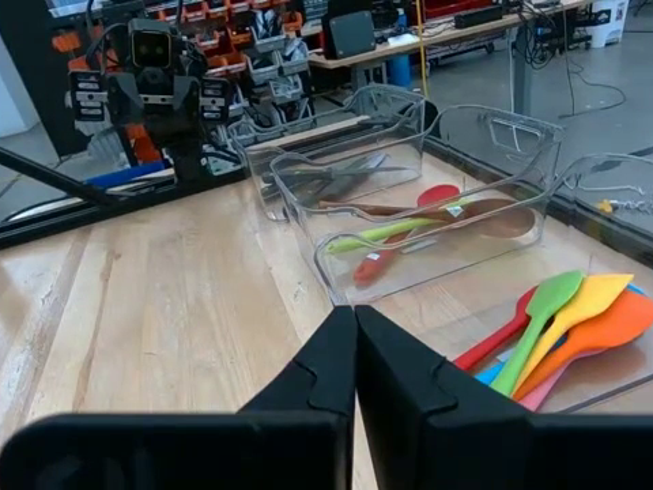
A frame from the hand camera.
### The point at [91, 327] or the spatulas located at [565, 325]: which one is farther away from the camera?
the point at [91, 327]

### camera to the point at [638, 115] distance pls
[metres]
It's roughly 2.999 metres from the lens.

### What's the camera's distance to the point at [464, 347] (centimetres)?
About 33.9 centimetres.

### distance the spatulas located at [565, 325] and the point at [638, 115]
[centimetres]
Approximately 344.1 centimetres.

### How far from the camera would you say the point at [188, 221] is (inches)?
Roughly 25.2 inches from the viewpoint.

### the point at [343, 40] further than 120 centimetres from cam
Yes.

